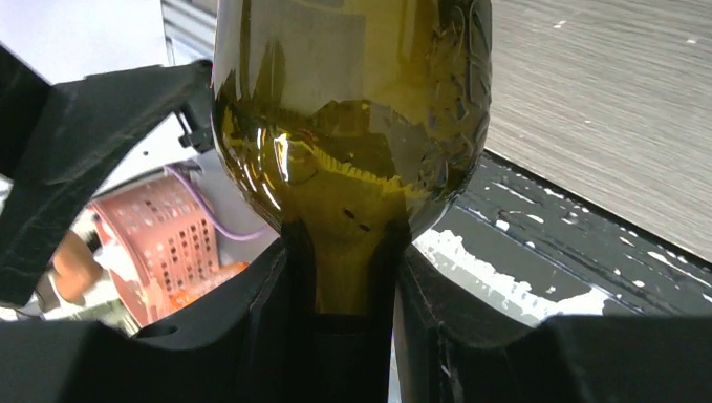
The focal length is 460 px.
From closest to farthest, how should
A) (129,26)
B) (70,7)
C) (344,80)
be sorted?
(344,80) < (70,7) < (129,26)

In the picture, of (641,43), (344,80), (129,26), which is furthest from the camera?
(129,26)

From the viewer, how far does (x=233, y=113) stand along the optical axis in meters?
0.106

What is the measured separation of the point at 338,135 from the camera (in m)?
0.097

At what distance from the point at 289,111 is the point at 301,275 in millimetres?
41

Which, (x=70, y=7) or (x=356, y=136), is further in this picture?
(x=70, y=7)

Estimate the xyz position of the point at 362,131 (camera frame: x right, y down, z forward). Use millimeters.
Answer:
(1, -15, 97)

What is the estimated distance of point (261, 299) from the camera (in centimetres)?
8.9

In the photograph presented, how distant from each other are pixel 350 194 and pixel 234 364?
1.88 inches

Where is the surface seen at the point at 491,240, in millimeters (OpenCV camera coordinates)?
(127, 37, 429)

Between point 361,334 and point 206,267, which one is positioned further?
point 206,267

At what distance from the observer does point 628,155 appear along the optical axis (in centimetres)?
31.6

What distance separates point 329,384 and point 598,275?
1.079ft

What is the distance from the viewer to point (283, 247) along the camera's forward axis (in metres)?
0.126

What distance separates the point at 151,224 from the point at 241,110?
751mm

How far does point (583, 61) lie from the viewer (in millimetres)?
311

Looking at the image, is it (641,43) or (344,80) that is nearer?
(344,80)

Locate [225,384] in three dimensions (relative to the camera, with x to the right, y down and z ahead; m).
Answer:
(-0.017, 0.025, 0.061)

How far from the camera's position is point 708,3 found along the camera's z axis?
253 mm

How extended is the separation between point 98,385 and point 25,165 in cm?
19.4

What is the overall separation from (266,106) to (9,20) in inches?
26.19

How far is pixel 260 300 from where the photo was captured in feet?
0.292

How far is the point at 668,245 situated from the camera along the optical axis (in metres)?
0.323
